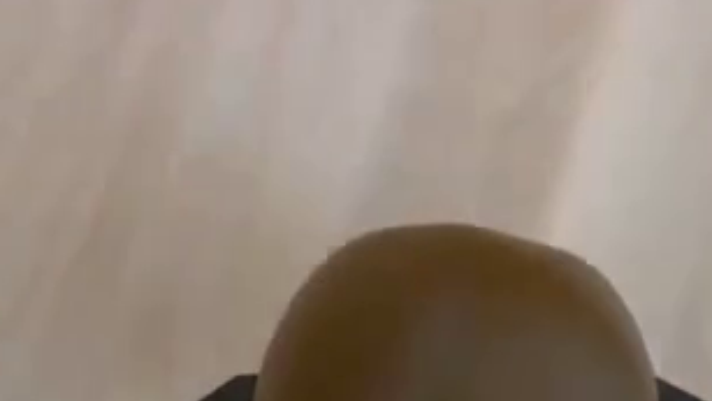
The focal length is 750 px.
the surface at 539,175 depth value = 0.185 m
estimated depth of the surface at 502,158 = 0.183 m
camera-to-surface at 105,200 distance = 0.162 m
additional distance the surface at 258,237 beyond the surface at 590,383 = 0.091 m
